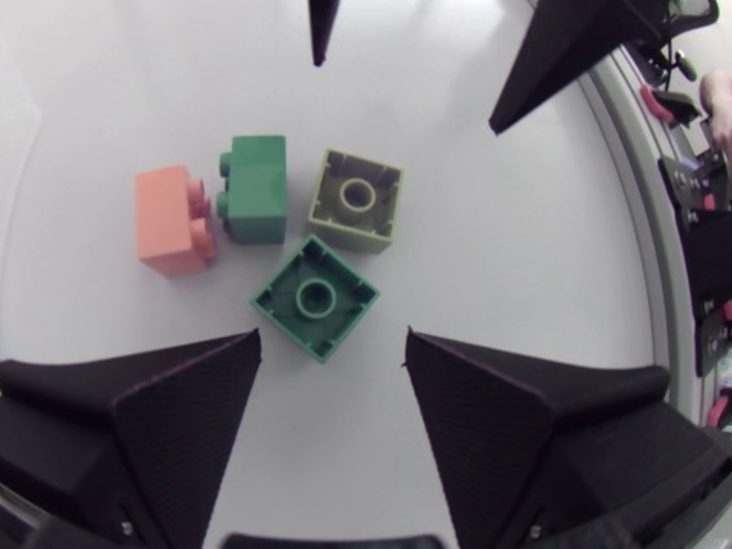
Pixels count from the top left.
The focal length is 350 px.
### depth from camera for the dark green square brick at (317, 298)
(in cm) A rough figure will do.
12 centimeters

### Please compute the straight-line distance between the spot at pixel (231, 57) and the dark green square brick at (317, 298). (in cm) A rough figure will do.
14 centimeters

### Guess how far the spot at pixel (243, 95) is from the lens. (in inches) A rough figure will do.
6 inches

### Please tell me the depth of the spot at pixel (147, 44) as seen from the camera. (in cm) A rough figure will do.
13 centimeters

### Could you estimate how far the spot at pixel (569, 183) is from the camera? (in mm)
187 millimeters

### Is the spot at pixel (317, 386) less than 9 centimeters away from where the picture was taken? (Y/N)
N

